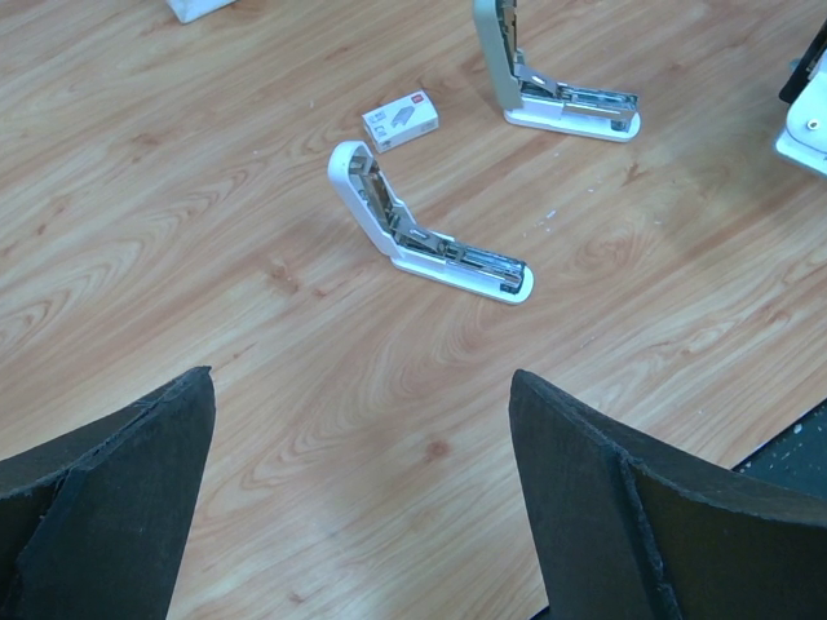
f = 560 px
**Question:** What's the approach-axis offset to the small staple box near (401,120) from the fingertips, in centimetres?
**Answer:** roughly 31.9 centimetres

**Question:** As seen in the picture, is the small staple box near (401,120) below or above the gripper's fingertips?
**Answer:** above

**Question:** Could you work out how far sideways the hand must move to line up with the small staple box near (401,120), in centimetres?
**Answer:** 2.9 centimetres right

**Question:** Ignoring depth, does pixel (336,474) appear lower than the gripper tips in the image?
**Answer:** yes

